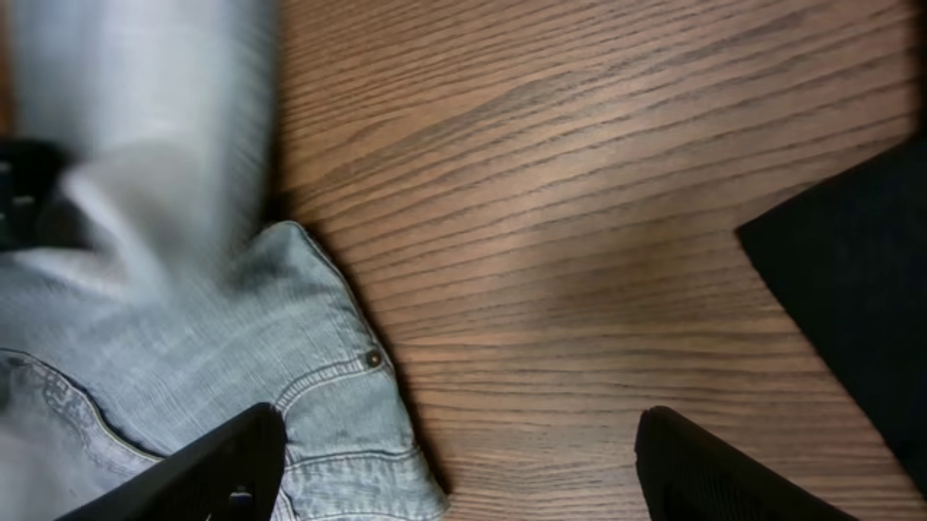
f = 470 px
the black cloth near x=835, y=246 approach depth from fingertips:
10.4 cm
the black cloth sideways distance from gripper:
right 15.2 cm
